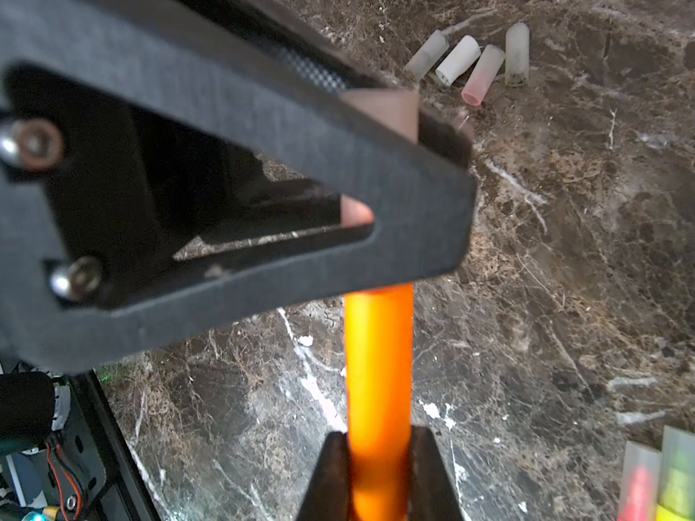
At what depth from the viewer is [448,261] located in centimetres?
6.2

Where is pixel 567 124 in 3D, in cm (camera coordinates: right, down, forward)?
(14.3, -8.2, 22.5)

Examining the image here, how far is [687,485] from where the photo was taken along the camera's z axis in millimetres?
169

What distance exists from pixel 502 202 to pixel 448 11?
0.152 meters

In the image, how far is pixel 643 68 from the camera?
210mm

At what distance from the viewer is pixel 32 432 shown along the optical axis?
1.126ft

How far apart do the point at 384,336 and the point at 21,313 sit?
63 millimetres

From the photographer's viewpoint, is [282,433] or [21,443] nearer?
[282,433]

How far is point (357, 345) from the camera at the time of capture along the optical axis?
76 mm

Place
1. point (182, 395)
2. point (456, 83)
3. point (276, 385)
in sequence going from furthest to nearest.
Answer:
1. point (182, 395)
2. point (276, 385)
3. point (456, 83)

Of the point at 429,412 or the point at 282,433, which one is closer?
the point at 429,412

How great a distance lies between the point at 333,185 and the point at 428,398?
211 mm

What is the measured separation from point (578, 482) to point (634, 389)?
0.056 meters

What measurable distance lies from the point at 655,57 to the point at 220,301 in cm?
28.4

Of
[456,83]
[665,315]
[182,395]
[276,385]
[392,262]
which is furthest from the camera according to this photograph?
[182,395]

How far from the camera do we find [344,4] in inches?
12.44

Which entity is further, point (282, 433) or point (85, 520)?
point (85, 520)

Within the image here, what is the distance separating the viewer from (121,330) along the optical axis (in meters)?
0.071

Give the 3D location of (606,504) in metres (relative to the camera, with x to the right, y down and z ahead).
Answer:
(0.139, 0.121, 0.191)

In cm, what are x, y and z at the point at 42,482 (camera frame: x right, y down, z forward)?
(-26.6, 18.1, 35.9)

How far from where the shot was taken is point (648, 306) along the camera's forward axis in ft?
0.637

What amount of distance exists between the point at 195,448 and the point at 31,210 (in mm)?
297

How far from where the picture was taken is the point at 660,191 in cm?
19.8
